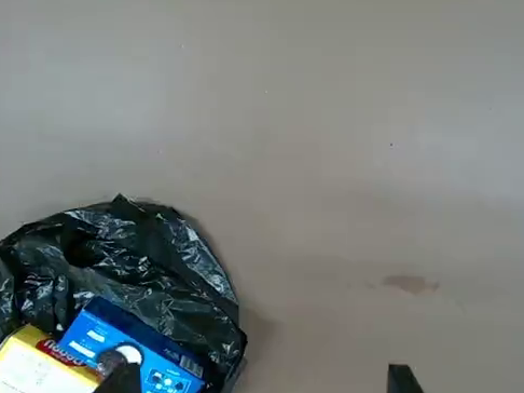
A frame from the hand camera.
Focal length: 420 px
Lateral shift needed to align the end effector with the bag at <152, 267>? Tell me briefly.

Just about 14.8 cm left.

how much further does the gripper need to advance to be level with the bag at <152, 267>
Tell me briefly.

30.6 cm from the fingertips.

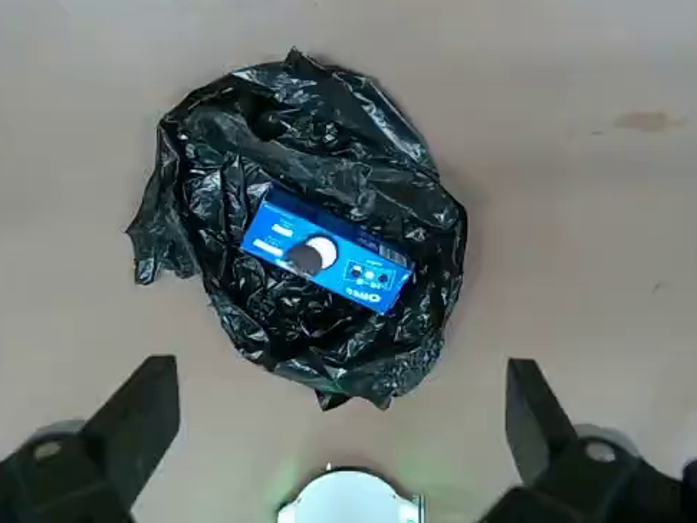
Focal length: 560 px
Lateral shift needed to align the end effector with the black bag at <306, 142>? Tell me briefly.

Just about 6.1 cm left.

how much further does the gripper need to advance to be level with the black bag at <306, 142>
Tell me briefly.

37.2 cm from the fingertips.

